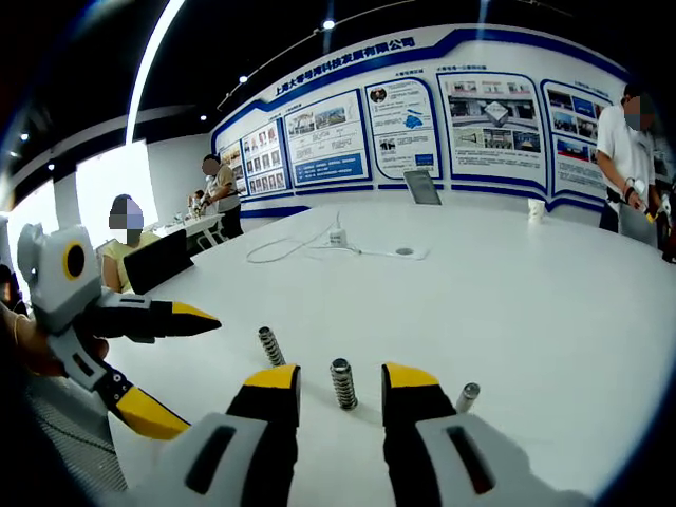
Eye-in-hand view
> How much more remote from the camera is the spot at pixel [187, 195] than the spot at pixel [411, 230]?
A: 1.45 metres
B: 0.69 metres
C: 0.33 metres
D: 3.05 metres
D
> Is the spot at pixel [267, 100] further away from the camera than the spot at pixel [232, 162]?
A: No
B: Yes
A
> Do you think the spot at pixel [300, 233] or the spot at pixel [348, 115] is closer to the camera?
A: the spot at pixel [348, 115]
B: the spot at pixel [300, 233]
B
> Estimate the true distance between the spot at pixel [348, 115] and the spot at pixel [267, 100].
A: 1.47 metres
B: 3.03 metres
A
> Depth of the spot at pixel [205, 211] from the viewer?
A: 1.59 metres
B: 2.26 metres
B
